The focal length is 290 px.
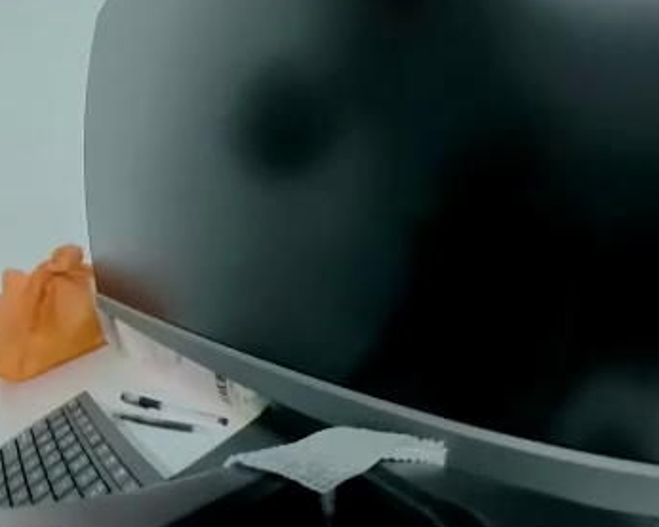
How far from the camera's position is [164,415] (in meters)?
0.250

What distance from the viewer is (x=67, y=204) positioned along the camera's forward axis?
2.080 feet

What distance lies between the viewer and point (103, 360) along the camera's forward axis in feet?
1.198

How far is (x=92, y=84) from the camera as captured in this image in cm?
20.3

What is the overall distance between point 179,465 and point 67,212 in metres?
0.804

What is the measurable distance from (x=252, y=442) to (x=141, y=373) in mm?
223

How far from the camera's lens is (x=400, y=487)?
0.065 m

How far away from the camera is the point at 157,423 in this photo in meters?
0.234

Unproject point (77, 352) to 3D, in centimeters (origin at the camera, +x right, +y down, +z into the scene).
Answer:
(-41.4, 13.2, 36.7)

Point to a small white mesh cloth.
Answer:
[332,459]

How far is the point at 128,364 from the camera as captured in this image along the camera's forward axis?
355 mm

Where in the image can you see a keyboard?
(59, 455)

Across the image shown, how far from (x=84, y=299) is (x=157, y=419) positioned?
0.283 metres

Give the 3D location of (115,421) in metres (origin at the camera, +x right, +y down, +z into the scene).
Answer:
(-0.228, 0.159, 0.234)

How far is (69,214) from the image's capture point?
64.0cm

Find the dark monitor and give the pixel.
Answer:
[515,147]
